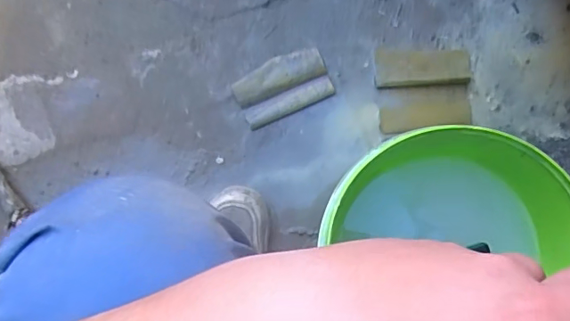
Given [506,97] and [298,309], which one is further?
[506,97]

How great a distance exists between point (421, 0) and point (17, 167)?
0.628m

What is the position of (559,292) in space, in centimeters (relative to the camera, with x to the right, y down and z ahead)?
(10.1, 4.9, 17.7)

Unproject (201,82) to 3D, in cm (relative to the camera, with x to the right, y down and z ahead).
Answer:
(-11.9, -11.2, 75.1)

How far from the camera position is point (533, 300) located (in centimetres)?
17.1

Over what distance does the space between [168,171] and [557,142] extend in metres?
0.578

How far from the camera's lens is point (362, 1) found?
0.760 m

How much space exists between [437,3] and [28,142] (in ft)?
2.050

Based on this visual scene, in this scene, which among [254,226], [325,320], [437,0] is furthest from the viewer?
[437,0]

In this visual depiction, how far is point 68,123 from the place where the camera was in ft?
2.462

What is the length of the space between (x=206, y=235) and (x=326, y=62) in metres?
0.540

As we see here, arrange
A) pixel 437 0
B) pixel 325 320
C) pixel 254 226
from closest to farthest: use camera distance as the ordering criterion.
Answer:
pixel 325 320, pixel 254 226, pixel 437 0

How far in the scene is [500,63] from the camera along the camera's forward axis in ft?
2.444

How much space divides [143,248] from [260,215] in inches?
18.32

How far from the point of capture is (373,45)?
0.752 metres

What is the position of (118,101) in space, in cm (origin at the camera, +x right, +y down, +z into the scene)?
(-23.6, -8.4, 75.3)

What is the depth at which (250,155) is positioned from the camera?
74.4 cm

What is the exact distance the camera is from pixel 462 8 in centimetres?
75.4

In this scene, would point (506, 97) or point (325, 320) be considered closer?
point (325, 320)

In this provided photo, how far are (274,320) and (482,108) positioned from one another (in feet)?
2.213

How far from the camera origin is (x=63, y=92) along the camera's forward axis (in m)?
0.754

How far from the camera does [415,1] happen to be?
758 mm

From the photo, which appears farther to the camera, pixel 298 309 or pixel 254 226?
pixel 254 226
